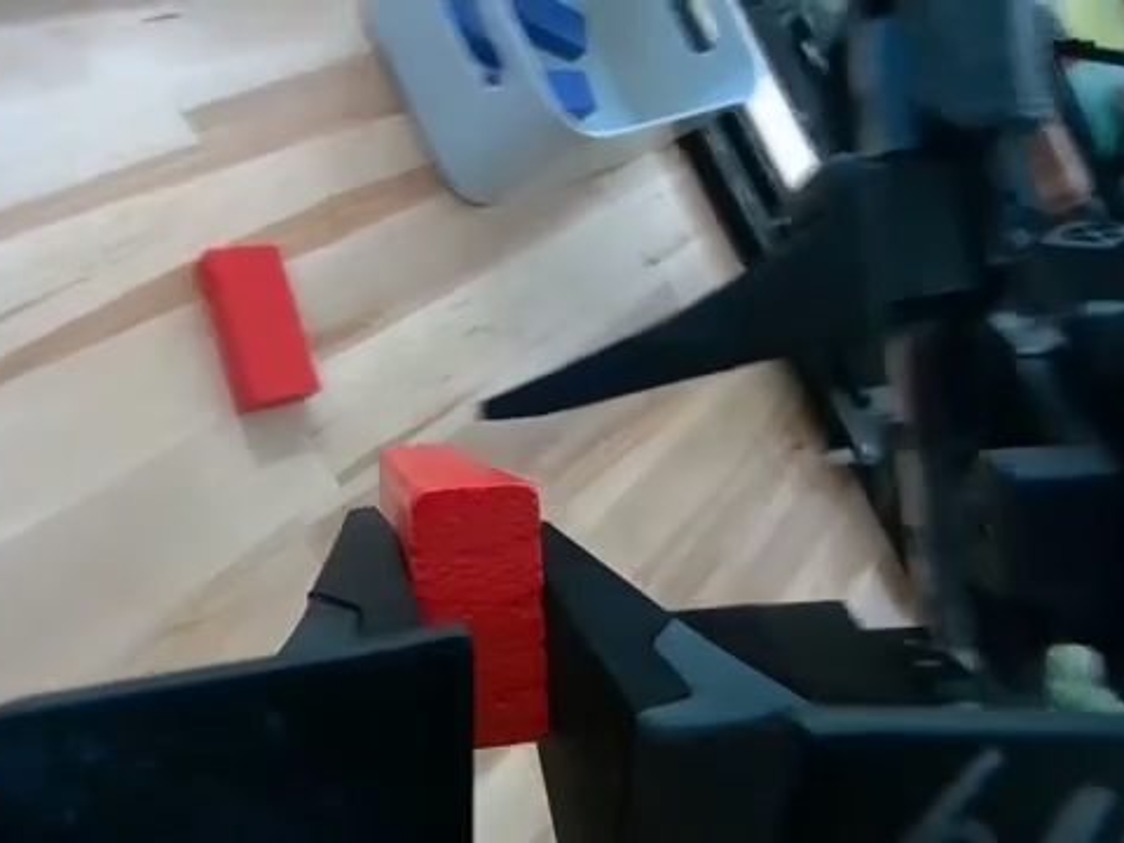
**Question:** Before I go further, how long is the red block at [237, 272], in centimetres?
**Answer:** 6.1

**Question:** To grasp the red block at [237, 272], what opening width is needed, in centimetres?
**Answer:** 3.2

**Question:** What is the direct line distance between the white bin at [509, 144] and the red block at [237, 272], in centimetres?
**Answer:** 13.7

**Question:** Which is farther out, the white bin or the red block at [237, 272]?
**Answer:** white bin

